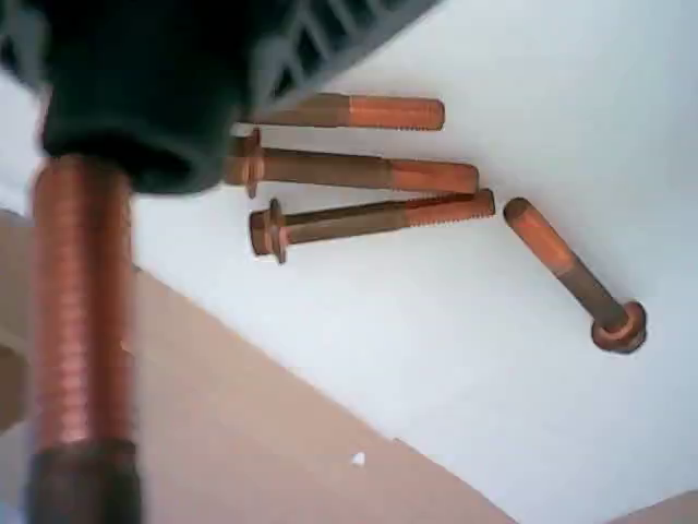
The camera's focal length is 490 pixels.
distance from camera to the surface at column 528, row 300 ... 16.3 centimeters
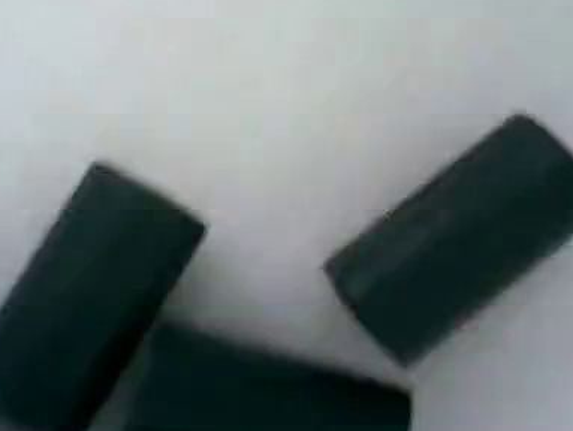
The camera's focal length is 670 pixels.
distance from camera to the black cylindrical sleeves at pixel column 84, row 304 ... 18.7 centimeters
